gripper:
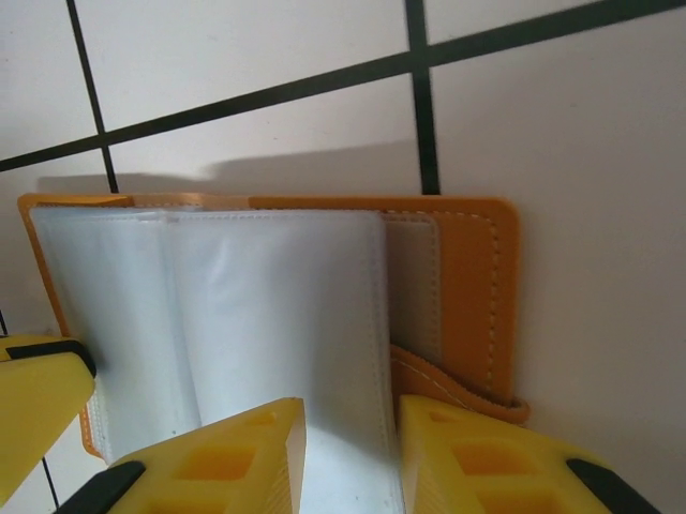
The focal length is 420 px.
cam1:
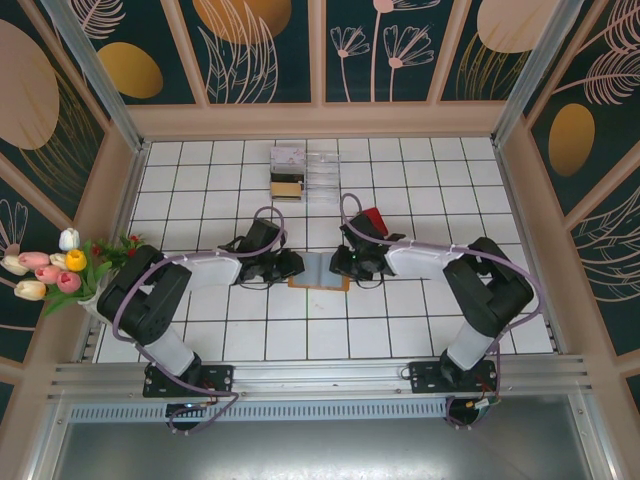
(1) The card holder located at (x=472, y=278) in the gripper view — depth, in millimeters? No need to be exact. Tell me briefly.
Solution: Maybe 83 mm.
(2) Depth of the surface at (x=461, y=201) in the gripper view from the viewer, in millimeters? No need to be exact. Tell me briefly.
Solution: Maybe 81 mm.
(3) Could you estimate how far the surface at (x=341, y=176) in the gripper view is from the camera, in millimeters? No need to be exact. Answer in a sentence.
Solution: It's about 94 mm away.
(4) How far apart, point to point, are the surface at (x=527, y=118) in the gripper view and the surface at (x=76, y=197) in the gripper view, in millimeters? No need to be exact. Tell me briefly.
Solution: Best guess: 137 mm.
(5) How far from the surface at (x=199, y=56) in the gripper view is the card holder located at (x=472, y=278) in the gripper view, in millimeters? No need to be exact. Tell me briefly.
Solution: Around 84 mm.
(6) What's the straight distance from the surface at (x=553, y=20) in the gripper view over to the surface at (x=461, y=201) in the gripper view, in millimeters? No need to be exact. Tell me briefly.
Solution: ~33 mm
